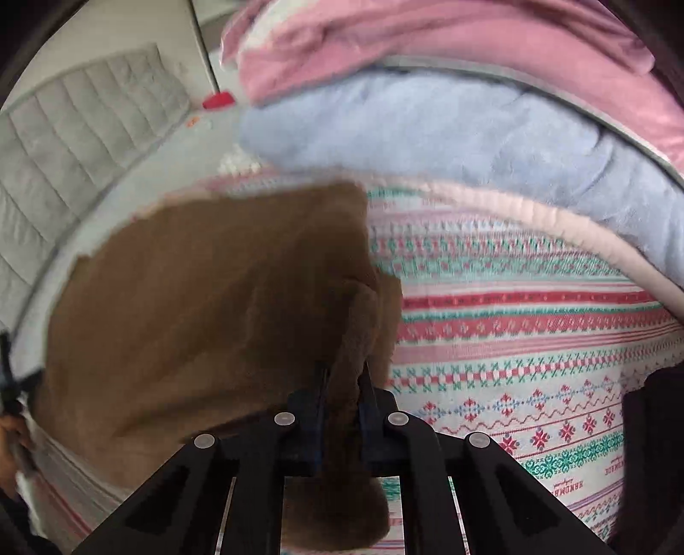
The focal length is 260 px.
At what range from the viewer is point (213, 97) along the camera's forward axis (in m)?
1.177

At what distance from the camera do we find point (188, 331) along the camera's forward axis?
0.640ft

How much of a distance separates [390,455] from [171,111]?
145.6cm

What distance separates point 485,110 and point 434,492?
27.6 cm

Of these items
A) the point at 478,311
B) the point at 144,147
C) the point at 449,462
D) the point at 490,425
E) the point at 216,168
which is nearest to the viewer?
the point at 449,462

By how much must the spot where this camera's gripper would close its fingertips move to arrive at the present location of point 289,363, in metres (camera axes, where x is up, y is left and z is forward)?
(-0.009, 0.036, 0.038)

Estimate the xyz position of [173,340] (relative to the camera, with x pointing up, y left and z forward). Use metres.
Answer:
(-0.040, 0.148, 0.193)

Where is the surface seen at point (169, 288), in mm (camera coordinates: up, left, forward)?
(6, 168, 215)

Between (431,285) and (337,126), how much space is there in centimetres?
19.0

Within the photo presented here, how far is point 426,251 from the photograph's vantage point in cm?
25.5

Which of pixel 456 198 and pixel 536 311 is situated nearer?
pixel 536 311

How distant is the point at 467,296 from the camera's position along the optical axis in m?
0.219

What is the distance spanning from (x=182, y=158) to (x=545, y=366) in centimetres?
91.5

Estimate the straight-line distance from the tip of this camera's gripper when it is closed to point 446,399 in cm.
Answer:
10.1

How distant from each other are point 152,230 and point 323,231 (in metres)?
0.250

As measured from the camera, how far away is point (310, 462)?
2.52 inches

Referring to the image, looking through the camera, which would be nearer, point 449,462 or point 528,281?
point 449,462

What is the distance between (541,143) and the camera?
15.9 cm

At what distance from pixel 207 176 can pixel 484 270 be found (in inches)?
20.71

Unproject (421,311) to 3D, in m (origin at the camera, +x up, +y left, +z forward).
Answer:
(-0.015, -0.070, 0.220)

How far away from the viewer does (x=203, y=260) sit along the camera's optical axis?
0.758 feet

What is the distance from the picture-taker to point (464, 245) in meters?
0.251

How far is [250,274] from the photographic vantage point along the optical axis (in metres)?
0.213

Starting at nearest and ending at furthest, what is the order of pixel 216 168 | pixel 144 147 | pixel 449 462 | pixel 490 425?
pixel 449 462, pixel 490 425, pixel 216 168, pixel 144 147

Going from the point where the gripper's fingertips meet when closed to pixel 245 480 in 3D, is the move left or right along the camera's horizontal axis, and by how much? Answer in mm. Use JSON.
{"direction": "left", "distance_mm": 26}

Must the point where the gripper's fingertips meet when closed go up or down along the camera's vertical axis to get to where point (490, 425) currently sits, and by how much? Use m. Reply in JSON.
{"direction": "down", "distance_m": 0.062}

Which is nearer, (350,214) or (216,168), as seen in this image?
(350,214)
